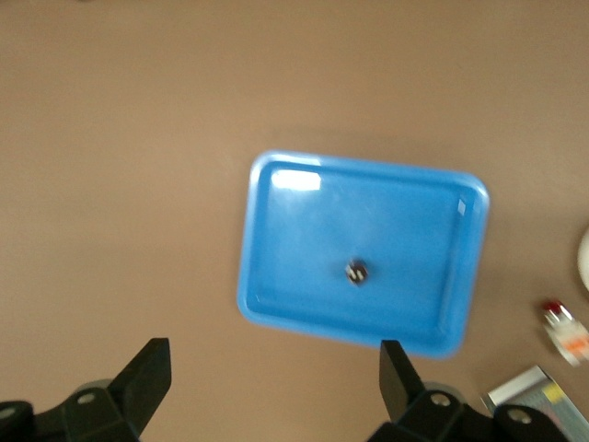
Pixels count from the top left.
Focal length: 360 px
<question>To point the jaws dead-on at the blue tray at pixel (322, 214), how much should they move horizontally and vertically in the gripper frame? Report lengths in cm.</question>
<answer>Right 4.8 centimetres, up 4.5 centimetres</answer>
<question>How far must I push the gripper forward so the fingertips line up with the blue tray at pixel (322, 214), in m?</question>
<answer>0.388 metres</answer>
